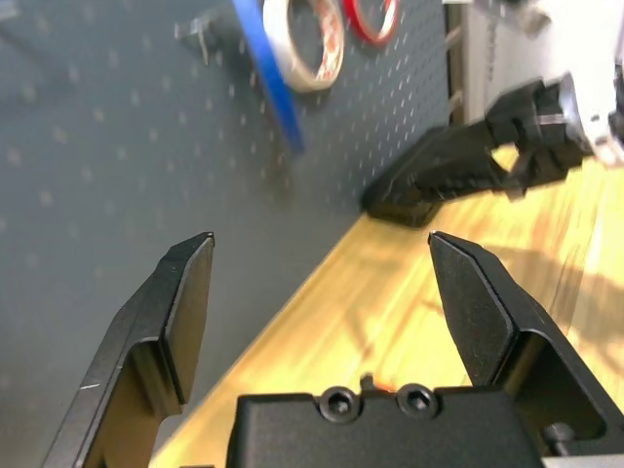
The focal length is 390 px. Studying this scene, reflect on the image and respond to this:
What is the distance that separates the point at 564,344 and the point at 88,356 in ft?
0.79

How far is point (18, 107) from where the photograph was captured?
176mm

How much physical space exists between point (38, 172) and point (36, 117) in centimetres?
2.6

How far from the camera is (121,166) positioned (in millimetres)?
217

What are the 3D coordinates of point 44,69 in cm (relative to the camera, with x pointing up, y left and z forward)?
(7.9, 12.7, 18.1)

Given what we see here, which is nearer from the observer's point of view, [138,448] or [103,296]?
[138,448]

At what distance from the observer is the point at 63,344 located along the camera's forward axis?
212mm

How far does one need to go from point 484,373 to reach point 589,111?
18.5cm

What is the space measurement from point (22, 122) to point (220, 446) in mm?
249

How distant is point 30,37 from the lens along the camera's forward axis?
0.577ft

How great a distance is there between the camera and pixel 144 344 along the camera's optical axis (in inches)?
3.04

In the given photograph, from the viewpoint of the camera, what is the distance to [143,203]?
232 millimetres

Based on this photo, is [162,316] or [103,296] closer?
[162,316]

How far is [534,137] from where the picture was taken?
231mm

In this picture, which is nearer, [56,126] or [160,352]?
[160,352]

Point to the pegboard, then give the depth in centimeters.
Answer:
[118,147], 21.4 centimeters

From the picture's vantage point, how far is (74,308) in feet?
0.70

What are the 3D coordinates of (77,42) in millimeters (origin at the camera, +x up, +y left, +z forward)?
(97, 117, 190)
